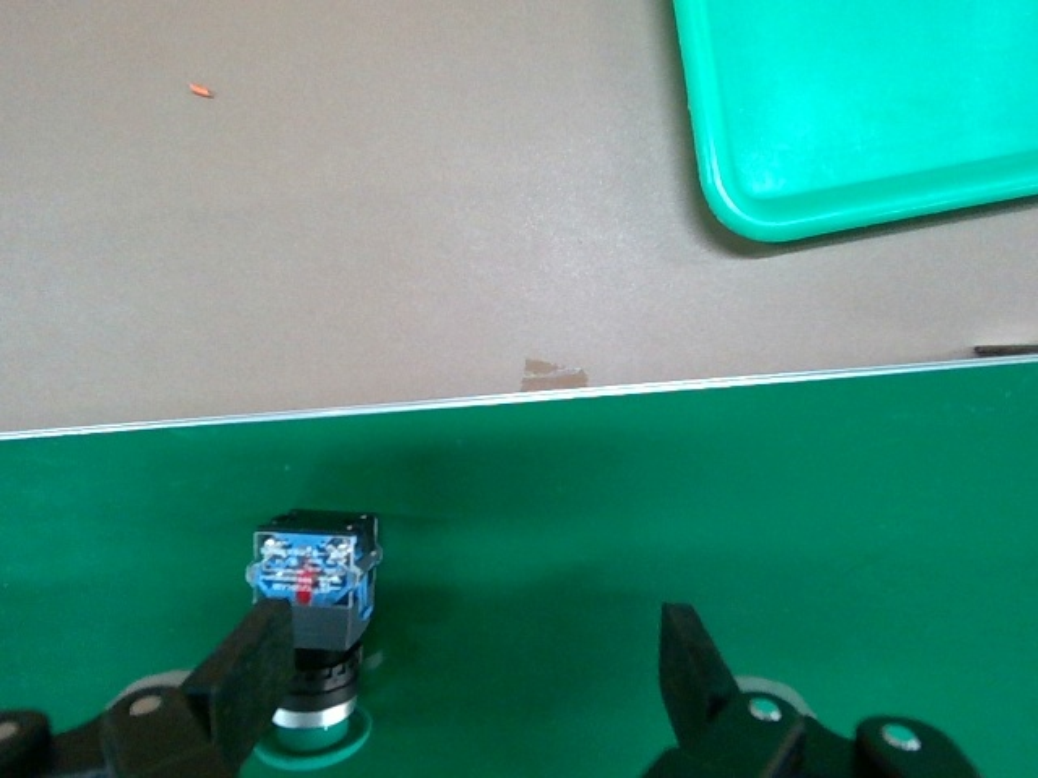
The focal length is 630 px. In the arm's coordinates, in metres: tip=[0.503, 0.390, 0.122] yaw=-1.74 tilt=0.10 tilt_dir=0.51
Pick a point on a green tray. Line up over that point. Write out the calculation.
Green tray: at (845, 114)
Spot straight below the gripper: (501, 553)
Offset right in the image ≈ 0.147 m
Offset up in the image ≈ 0.176 m
Image right, in the arm's axes = (cos(yaw), sin(yaw)) = (cos(-1.74), sin(-1.74)) = (-0.168, -0.986)
Image up, in the arm's axes = (-sin(yaw), cos(yaw)) = (0.986, -0.168)
Move = offset right × image right + offset up × image up = 0.147 × (-0.168, -0.986) + 0.176 × (0.986, -0.168) = (0.149, -0.175) m
Target = tip + move = (0.503, 0.390) + (0.149, -0.175) = (0.652, 0.215) m
Distance to move = √(0.149² + (-0.175)²) = 0.230 m
Lined up already (within 0.02 m)? 0.230 ≥ 0.02, so no
